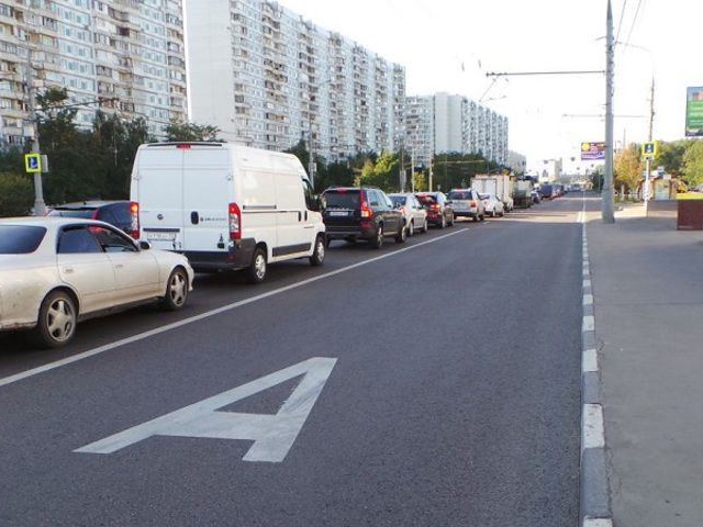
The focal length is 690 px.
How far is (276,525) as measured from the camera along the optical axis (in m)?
3.43

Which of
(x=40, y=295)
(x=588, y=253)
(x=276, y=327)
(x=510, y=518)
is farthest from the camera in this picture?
(x=588, y=253)

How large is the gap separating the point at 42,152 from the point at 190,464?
59790 millimetres

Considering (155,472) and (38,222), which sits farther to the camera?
(38,222)

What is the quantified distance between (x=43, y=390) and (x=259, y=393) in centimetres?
182

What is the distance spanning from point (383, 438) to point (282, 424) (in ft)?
2.44

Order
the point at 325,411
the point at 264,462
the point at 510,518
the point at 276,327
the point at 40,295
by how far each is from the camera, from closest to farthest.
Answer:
the point at 510,518, the point at 264,462, the point at 325,411, the point at 40,295, the point at 276,327

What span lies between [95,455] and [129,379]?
1.78 m

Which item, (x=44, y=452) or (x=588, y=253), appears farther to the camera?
(x=588, y=253)

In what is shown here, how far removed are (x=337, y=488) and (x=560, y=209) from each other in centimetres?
5486

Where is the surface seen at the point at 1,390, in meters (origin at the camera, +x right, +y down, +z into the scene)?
(-2.91, 1.06, 5.68)

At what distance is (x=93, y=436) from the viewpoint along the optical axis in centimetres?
462

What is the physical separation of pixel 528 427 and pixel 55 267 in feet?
16.6

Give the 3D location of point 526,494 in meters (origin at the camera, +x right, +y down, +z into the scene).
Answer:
(0.96, 1.26, 3.82)

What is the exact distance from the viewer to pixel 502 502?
373 cm

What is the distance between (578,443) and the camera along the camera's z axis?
4557mm

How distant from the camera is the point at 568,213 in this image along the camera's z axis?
4595cm

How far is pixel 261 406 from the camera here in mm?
5254

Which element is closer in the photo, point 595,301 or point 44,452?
point 44,452

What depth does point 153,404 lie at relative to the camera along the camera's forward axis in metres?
5.30

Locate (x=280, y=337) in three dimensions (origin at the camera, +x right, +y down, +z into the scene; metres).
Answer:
(-0.80, 0.83, 7.75)

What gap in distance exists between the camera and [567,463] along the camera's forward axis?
167 inches

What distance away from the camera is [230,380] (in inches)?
235
